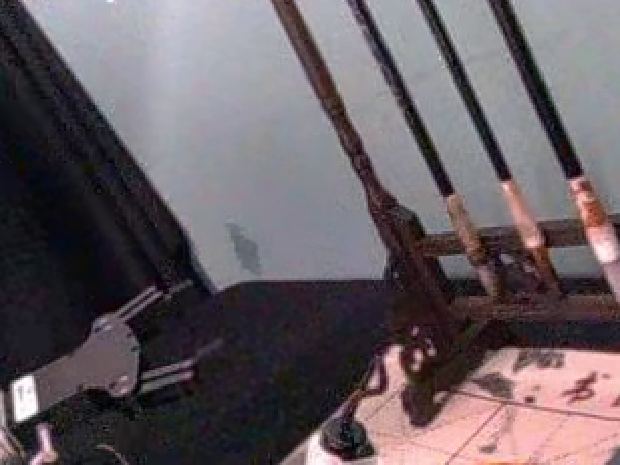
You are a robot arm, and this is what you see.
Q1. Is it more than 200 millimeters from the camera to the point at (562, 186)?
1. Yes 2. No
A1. 1

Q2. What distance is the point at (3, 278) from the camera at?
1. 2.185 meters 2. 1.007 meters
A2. 2

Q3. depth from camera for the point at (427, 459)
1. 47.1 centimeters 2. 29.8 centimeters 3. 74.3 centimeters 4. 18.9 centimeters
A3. 1

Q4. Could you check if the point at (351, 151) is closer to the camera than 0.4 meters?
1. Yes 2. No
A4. 2

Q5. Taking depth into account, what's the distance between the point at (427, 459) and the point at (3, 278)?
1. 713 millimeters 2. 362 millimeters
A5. 1

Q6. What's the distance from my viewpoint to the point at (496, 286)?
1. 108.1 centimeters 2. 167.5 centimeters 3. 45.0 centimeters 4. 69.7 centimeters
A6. 3

